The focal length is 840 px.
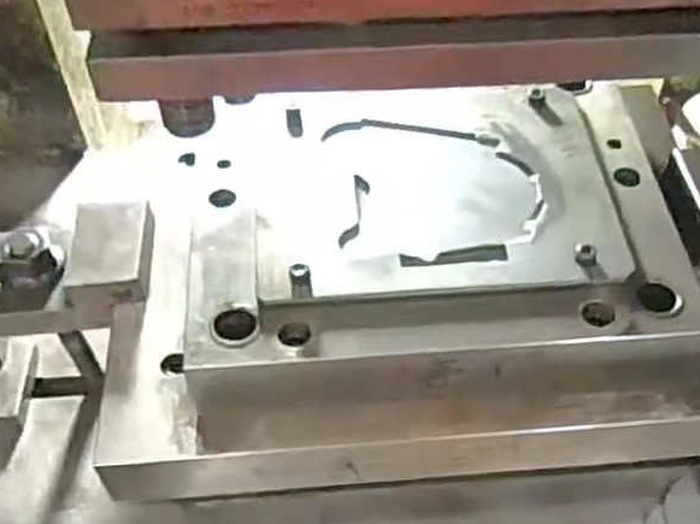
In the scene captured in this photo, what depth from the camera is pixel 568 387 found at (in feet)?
1.684

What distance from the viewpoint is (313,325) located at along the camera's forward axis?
0.508 metres

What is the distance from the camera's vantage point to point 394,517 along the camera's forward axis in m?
0.605

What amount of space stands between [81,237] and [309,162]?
0.166m

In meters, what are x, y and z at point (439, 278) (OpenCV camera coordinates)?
(0.056, 0.011, 0.527)

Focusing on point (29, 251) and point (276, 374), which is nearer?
point (276, 374)

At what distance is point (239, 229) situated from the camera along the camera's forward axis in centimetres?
56.2

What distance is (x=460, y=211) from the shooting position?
1.850 ft

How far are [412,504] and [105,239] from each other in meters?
0.290

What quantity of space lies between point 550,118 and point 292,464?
1.027ft

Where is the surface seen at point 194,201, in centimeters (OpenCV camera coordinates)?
(-10.5, -3.9, 59.0)

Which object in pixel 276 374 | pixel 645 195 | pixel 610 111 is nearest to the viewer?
pixel 276 374

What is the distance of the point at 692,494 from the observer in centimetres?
61.3

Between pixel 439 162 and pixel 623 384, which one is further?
pixel 439 162

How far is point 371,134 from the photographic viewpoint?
612 millimetres

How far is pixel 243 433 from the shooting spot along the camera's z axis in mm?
508

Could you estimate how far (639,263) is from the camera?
531 millimetres

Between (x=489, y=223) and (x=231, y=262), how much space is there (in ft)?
0.556

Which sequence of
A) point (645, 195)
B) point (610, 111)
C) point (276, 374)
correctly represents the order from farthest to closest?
point (610, 111) → point (645, 195) → point (276, 374)

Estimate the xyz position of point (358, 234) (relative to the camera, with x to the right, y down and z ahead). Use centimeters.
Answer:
(0.6, -1.7, 54.9)

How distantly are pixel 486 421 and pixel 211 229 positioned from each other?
21.9cm

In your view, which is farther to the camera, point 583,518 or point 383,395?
point 583,518

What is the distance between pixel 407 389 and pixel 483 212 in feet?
0.441
